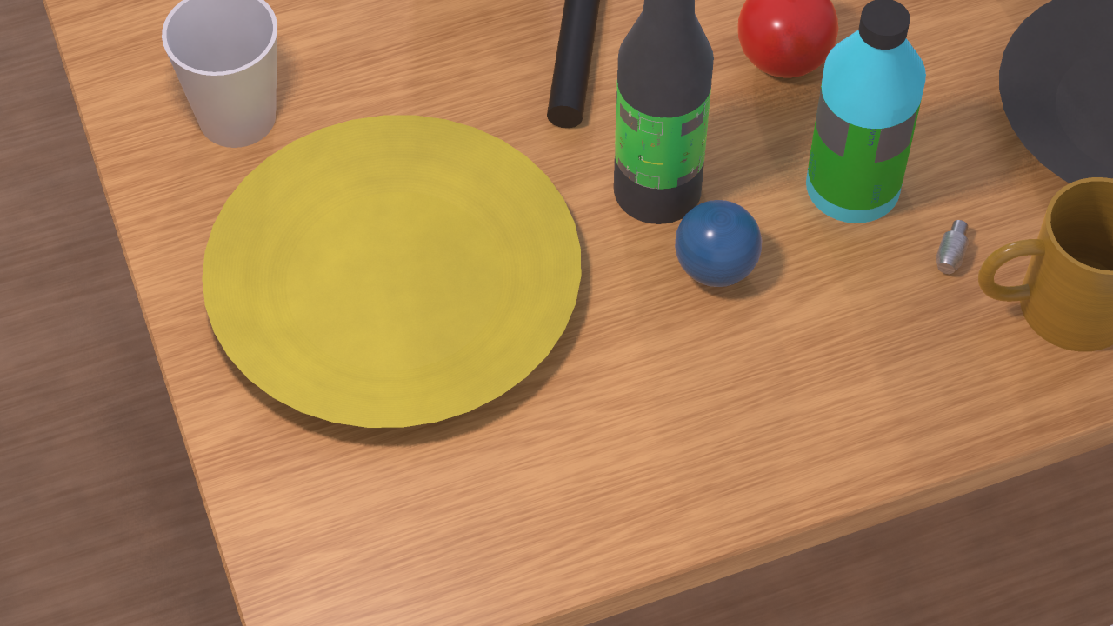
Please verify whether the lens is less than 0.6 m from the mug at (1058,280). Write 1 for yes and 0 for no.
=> 0
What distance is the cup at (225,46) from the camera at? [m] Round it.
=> approx. 1.5 m
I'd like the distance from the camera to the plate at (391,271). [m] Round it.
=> approx. 1.4 m
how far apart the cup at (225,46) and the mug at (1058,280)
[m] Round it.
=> approx. 0.6 m
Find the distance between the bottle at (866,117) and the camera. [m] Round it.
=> approx. 1.3 m
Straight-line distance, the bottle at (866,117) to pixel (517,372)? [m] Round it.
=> approx. 0.3 m
